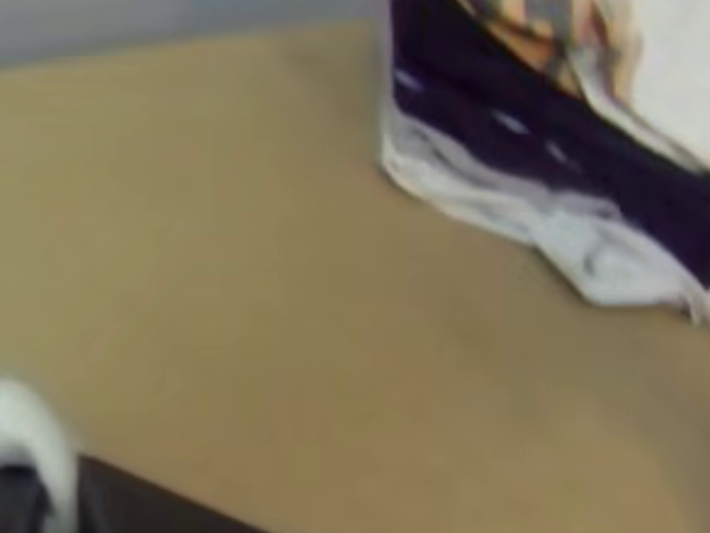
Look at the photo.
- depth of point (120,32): 28.4 in
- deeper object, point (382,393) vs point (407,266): point (407,266)
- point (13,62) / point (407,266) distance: 15.3 in
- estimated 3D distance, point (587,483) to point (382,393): 5.5 in
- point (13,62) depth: 26.0 in
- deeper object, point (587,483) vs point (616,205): point (616,205)
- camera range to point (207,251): 18.8 in
